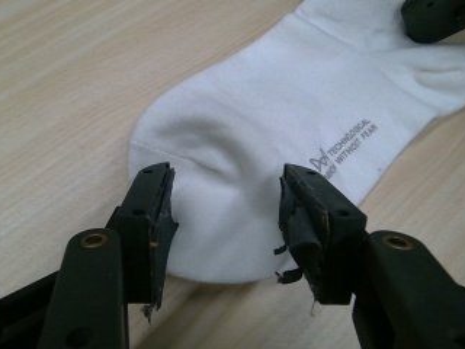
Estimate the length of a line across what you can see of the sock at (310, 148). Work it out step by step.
Actual size ≈ 8.3 cm
Edges: (226, 60), (359, 200)
Apparent size = √((359 - 226)² + (200 - 60)²) = 193 px
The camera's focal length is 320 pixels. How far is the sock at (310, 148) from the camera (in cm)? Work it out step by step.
Depth = focal length · actual size / apparent size = 320 · 8.3 / 193 = 13.8 cm
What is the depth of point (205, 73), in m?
0.13
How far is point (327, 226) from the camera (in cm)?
7.2
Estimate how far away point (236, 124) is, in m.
0.11
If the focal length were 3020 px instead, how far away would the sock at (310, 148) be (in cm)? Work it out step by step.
Depth = focal length · actual size / apparent size = 3020 · 8.3 / 193 = 129.9 cm
